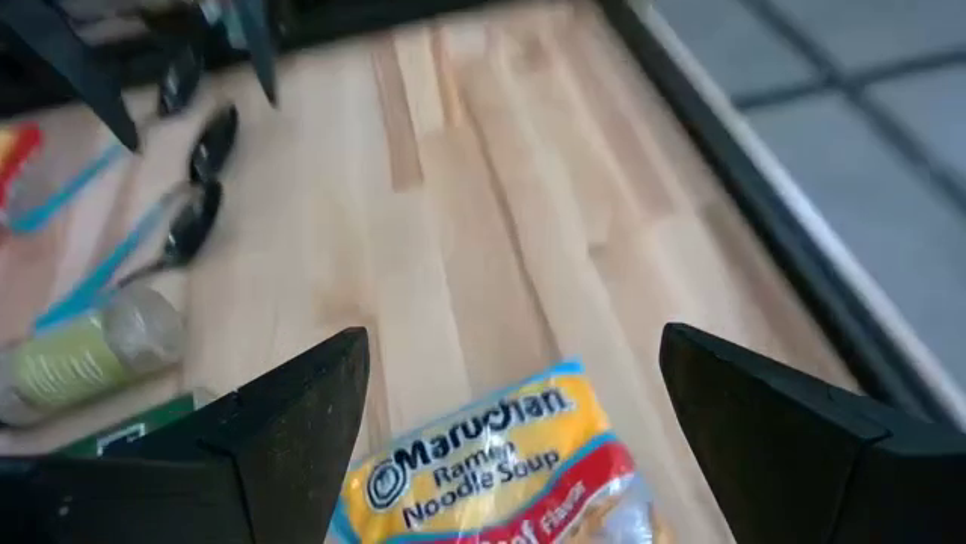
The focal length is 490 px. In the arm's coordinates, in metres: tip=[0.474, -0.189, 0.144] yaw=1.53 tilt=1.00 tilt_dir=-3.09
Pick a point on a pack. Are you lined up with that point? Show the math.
Pack: at (486, 467)
Where the gripper would land if it went straight down: (545, 479)
Gap right in the image ≈ -0.023 m
Gap up in the image ≈ 0.005 m
Image right, in the arm's axes = (cos(yaw), sin(yaw)) = (cos(1.53), sin(1.53)) = (0.041, 0.999)
Image up, in the arm's axes = (-sin(yaw), cos(yaw)) = (-0.999, 0.041)
Move = gap right × image right + gap up × image up = -0.023 × (0.041, 0.999) + 0.005 × (-0.999, 0.041) = (-0.006, -0.023) m
Goal = tip + move = (0.474, -0.189) + (-0.006, -0.023) = (0.468, -0.212) m
Distance to move = √((-0.006)² + (-0.023)²) = 0.024 m
Lined up (within 0.02 m)? 0.024 ≥ 0.02, so no
